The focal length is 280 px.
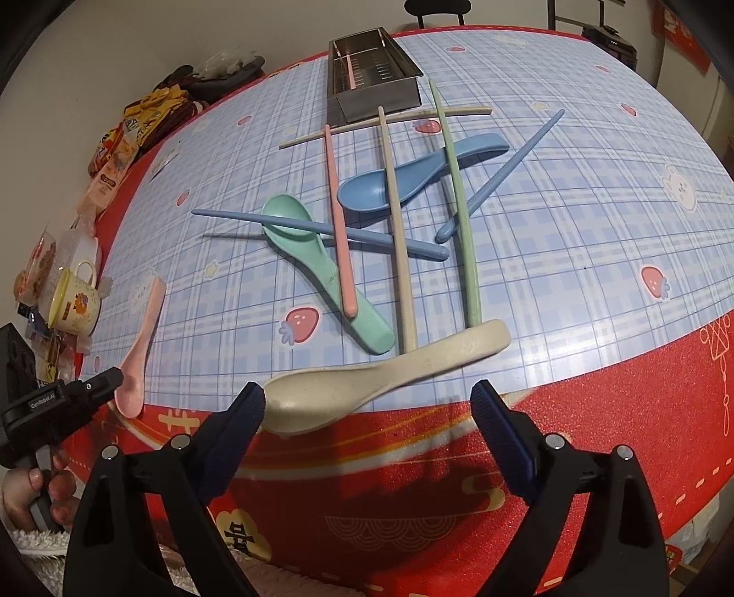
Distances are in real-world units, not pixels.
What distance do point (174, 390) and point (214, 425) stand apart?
0.175 meters

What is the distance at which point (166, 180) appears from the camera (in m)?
0.367

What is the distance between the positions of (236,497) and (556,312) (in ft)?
0.793

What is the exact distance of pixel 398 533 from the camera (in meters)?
0.119

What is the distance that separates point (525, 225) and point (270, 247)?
0.193 meters

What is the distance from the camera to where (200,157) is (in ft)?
1.136

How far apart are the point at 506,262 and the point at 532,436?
0.118m

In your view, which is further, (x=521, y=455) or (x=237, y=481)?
(x=237, y=481)

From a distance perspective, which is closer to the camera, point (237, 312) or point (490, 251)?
point (490, 251)

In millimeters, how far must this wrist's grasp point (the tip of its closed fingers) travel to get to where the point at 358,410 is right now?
33

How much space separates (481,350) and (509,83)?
31.9cm

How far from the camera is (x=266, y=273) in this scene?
0.684ft

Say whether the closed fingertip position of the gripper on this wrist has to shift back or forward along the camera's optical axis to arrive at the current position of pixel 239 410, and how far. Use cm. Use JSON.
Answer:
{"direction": "back", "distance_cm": 4.3}

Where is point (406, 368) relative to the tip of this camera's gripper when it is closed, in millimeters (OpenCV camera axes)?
(19, -5, 7)

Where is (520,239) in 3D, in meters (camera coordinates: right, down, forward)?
(0.101, -0.043, 0.160)

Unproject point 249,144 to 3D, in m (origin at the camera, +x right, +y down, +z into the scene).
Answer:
(-0.151, -0.209, 0.303)

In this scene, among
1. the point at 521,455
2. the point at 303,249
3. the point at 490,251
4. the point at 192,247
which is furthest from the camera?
the point at 192,247

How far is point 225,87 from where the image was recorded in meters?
0.714

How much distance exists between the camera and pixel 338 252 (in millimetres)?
164

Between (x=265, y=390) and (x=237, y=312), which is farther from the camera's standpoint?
(x=237, y=312)

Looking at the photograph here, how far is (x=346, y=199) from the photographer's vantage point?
0.183 meters

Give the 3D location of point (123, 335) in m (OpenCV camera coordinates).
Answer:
(-0.301, 0.038, 0.254)

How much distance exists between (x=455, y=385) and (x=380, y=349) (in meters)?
0.046

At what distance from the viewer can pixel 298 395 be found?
0.148m

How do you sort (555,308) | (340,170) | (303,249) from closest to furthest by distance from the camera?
(555,308) < (303,249) < (340,170)

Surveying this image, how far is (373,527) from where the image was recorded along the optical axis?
12.4 cm

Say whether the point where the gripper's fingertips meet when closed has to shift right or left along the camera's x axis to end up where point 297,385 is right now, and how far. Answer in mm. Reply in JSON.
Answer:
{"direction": "left", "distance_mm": 39}
